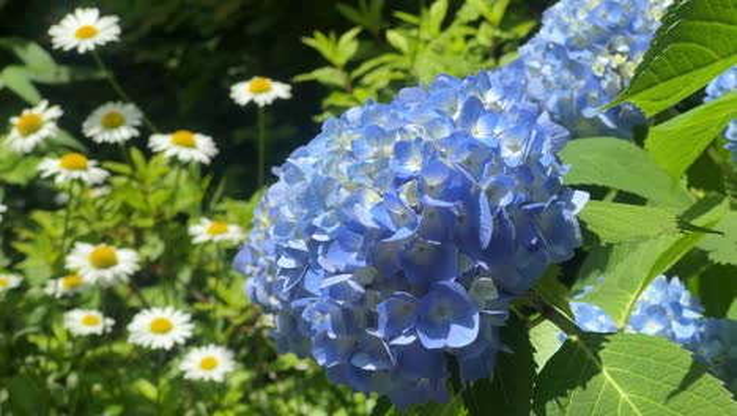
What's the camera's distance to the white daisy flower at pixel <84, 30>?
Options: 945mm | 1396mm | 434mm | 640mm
1396mm
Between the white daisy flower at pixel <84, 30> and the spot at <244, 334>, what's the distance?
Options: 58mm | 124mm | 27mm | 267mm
267mm
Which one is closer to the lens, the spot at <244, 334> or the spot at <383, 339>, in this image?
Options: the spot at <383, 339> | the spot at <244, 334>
the spot at <383, 339>
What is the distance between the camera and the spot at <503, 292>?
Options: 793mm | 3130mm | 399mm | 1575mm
793mm
